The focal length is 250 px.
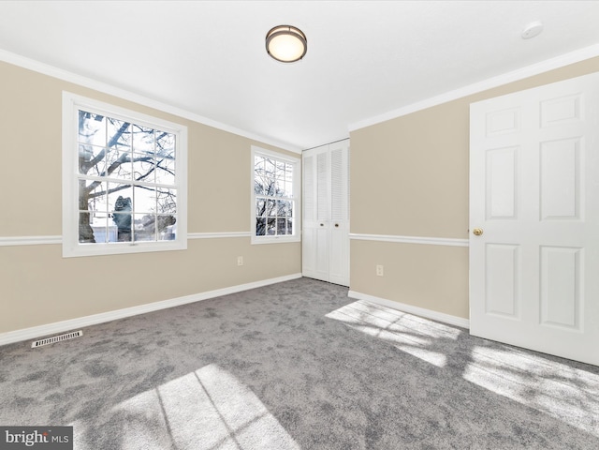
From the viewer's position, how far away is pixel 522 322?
215 centimetres

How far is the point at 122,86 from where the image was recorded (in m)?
2.66

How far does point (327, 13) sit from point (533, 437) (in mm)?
2744

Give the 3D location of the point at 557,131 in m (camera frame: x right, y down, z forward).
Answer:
(2.12, -0.76, 2.02)

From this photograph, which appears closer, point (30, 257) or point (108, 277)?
point (30, 257)

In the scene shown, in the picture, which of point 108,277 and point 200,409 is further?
point 108,277

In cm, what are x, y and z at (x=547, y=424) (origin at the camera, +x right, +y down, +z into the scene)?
(133, 107, 133)

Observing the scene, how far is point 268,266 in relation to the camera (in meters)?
4.28

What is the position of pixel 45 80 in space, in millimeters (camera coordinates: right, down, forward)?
(-2394, -1362, 2320)

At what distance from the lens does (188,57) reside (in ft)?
7.08

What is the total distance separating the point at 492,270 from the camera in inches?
90.7

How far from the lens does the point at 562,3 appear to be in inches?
63.4

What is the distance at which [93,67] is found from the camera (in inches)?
91.9

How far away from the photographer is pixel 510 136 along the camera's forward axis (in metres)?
2.21

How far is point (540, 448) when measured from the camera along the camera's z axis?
1180 mm

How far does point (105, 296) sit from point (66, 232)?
753mm

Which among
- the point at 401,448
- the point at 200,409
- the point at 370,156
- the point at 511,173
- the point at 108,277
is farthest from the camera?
the point at 370,156

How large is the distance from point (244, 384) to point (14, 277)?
7.60ft

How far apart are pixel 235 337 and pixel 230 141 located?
277 centimetres

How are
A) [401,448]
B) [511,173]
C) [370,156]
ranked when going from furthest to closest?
1. [370,156]
2. [511,173]
3. [401,448]

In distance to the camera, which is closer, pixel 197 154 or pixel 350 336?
pixel 350 336

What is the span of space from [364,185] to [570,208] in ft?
6.49

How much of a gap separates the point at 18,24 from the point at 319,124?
296 centimetres
